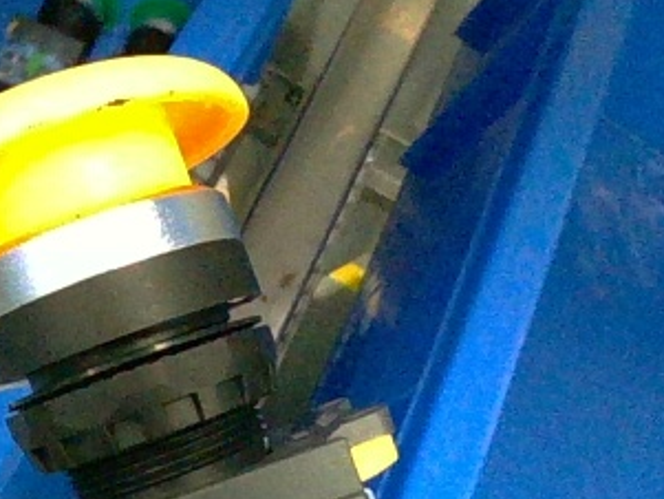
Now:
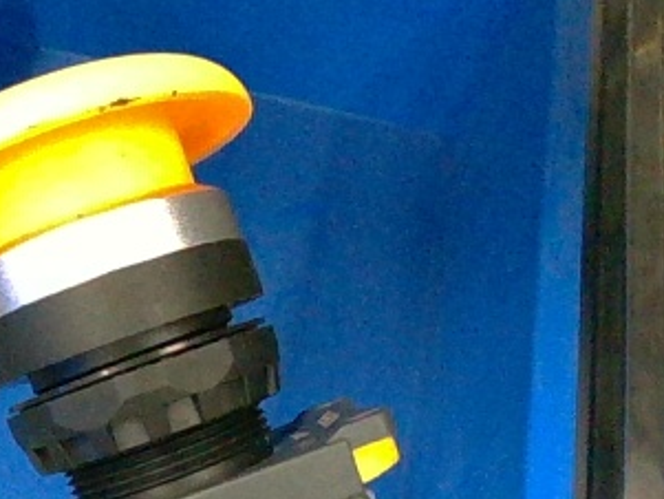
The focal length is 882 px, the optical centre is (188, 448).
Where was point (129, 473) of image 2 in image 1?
moved
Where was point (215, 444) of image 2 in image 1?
moved
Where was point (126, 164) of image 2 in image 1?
moved
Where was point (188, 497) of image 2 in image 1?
moved
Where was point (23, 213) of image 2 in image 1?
moved
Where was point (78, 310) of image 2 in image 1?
moved
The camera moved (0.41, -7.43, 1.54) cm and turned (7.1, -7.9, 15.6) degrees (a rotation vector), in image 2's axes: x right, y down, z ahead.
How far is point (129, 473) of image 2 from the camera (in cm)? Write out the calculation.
Match in image 1: it moved, so can't triangulate
Depth ~ 8.3 cm
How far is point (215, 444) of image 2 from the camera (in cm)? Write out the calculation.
Match in image 1: it moved, so can't triangulate
Depth ~ 8.3 cm
